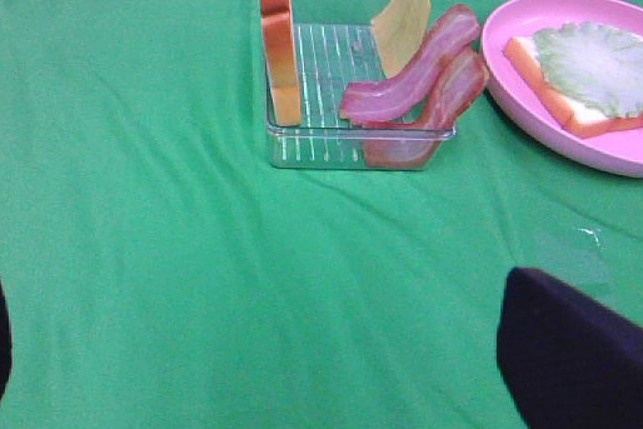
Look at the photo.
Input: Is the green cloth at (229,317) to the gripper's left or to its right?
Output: It's left for the green cloth at (229,317).
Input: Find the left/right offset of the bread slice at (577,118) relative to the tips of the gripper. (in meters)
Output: 0.26 m to the right, approximately.
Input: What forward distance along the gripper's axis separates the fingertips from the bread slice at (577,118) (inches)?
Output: 14 in or so.
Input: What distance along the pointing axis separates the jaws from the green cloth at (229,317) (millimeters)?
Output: 221 mm more.
